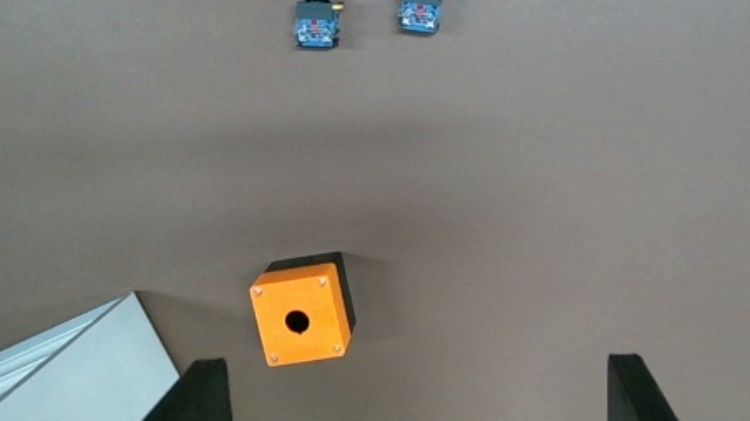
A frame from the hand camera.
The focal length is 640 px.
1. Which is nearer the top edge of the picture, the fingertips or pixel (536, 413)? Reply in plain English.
The fingertips are nearer the top of the picture than pixel (536, 413).
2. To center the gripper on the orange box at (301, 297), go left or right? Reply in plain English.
Relative to my fingers, the orange box is on my left.
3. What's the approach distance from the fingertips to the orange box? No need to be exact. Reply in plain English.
The axial distance from the jaws to the orange box is 395 mm.
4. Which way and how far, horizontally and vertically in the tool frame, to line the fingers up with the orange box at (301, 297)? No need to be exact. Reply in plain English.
Aligning the claw with the orange box at (301, 297) in the gripper frame takes 128 mm to the left and 133 mm down.
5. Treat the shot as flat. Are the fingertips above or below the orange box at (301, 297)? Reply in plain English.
In the shot, the fingertips are below the orange box at (301, 297).
